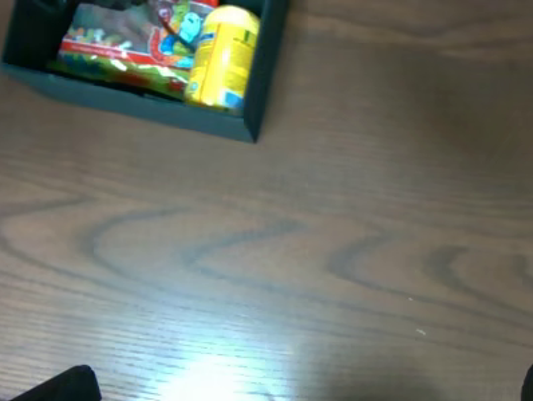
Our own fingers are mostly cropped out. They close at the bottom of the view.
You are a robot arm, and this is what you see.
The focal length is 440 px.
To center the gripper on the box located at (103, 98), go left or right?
Left
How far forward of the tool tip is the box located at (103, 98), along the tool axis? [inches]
12.7 in
